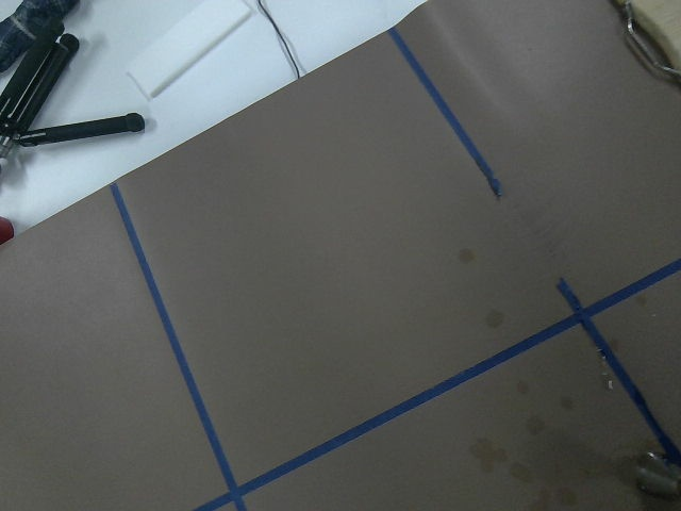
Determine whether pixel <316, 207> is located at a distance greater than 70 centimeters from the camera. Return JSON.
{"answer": false}
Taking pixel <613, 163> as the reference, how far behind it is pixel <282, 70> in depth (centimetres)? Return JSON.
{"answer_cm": 20.8}
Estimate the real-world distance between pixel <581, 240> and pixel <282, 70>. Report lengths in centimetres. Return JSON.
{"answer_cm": 47.7}
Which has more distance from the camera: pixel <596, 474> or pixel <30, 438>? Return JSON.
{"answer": "pixel <30, 438>"}
